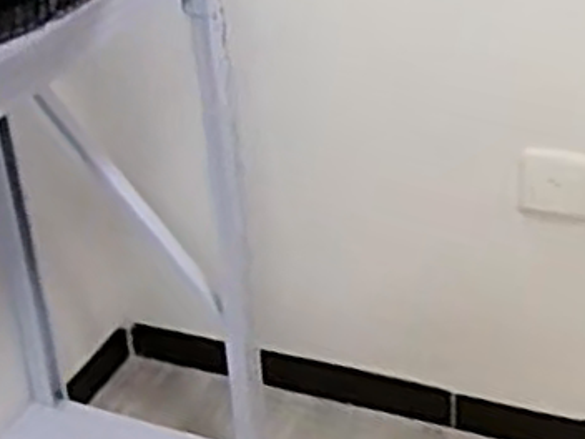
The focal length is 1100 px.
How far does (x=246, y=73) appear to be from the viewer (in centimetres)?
152.5

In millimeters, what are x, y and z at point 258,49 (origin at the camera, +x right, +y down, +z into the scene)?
(-47, -235, 1518)

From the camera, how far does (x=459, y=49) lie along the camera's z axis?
5.280 ft

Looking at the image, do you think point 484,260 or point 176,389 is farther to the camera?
point 176,389

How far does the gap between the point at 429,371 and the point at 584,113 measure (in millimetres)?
444

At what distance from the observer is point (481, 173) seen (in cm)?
165.6

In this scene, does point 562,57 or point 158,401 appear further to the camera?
point 158,401

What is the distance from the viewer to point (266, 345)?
1638 millimetres

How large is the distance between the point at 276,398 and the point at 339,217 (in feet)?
1.411

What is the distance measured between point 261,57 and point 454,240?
408 mm

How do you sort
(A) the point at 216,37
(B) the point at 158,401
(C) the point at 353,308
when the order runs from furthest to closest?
(B) the point at 158,401 → (C) the point at 353,308 → (A) the point at 216,37

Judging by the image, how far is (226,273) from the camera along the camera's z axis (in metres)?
1.570

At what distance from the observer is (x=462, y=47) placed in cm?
161.1

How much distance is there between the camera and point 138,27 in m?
1.722

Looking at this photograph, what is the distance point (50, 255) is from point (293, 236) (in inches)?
18.88

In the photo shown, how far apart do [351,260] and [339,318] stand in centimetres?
9.3

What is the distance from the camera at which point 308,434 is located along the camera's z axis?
1.847m

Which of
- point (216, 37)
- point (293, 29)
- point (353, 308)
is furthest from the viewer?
point (353, 308)

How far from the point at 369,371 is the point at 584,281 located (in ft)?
1.125

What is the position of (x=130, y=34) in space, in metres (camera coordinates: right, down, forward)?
(-0.257, -0.295, 1.728)

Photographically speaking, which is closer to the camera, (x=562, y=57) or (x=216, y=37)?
(x=216, y=37)

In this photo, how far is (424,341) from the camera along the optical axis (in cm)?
170.1

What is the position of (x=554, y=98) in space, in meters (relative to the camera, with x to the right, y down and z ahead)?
(0.374, -0.174, 1.632)
